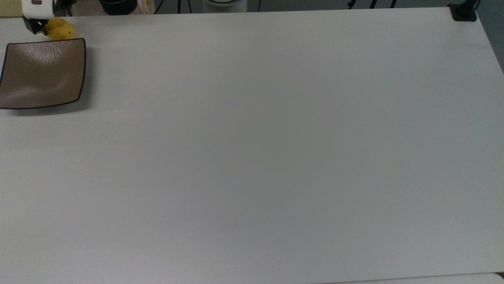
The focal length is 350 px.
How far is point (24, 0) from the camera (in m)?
0.815
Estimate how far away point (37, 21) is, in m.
0.958
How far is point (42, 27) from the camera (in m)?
0.959
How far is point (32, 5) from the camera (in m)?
0.821
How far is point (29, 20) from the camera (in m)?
0.907
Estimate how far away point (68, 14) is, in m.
1.027
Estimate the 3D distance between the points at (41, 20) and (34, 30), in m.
0.034
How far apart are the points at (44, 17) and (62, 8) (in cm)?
15.0
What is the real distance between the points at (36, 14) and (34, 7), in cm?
1.4
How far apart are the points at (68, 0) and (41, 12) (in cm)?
19.1
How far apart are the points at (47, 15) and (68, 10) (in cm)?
19.4
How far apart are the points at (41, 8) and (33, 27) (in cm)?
13.3
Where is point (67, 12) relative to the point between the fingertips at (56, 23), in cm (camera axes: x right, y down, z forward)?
3.4, -3.2, -0.1
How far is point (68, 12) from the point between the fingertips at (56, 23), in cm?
4.9
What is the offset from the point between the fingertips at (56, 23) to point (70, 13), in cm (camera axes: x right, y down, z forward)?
3.9, -3.0, 0.6
